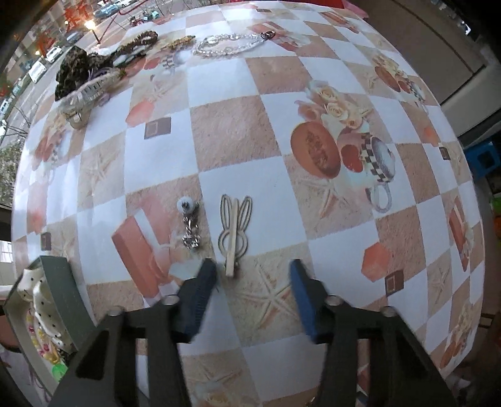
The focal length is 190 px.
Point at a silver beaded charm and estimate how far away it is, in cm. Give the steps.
Pixel: (189, 223)
Edge pixels: (187, 196), (190, 249)
Apparent span = √((190 − 187)² + (249 − 196)²) = 53 px
Real span ≈ 3.6 cm
Distance = focal length × real span ÷ apparent span = 190 × 3.6 ÷ 53 = 12.9 cm
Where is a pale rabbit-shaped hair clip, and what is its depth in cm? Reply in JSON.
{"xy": [234, 231], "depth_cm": 12.9}
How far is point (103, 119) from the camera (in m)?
0.142
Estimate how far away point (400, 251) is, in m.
0.134
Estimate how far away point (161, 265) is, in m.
0.124
